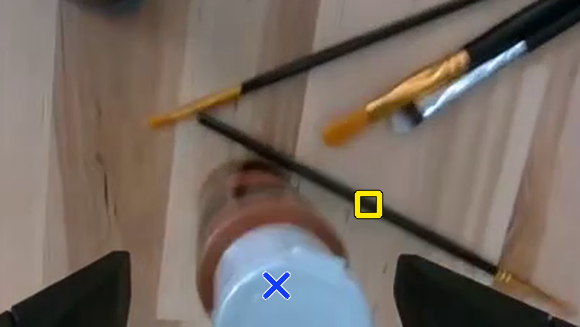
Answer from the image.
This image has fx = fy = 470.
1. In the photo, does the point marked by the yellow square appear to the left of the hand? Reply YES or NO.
NO
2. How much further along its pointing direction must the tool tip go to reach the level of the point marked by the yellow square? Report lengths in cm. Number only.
6.8
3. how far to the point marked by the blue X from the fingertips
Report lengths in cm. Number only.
3.2
